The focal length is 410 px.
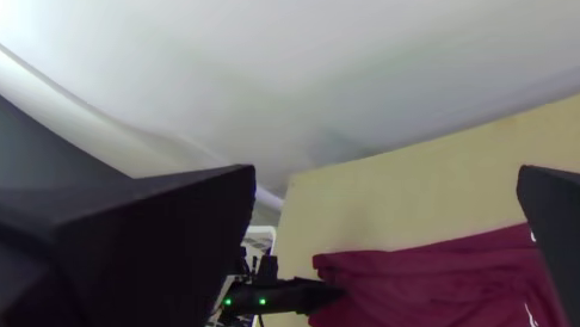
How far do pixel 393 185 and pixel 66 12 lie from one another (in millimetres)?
756

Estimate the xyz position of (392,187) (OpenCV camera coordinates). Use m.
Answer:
(0.179, 0.046, 0.718)

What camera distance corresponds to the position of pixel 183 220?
0.264 feet

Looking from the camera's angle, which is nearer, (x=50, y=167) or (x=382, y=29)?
(x=382, y=29)

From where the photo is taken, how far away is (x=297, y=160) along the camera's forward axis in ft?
3.680

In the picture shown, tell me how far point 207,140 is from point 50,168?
940 mm

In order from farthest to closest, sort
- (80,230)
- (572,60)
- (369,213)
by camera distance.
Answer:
(369,213), (572,60), (80,230)

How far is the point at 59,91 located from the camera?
1135 millimetres

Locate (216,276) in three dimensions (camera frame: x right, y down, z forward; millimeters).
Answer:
(-18, 27, 93)

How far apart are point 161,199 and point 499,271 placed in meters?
0.502

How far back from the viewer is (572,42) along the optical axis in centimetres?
47.2

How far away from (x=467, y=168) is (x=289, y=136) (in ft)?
1.640

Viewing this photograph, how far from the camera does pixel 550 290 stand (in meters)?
0.395

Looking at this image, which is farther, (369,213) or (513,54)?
(369,213)

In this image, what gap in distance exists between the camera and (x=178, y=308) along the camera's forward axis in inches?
3.16

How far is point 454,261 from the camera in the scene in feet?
1.744

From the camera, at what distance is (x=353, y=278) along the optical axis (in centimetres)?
70.4

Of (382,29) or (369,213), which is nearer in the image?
(382,29)

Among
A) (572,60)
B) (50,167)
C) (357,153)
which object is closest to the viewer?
(572,60)

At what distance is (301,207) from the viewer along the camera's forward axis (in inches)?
37.50

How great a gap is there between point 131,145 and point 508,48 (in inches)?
48.82

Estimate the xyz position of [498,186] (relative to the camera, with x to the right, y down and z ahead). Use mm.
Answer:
(287, 42, 524)

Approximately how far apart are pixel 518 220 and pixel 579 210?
47.7 centimetres
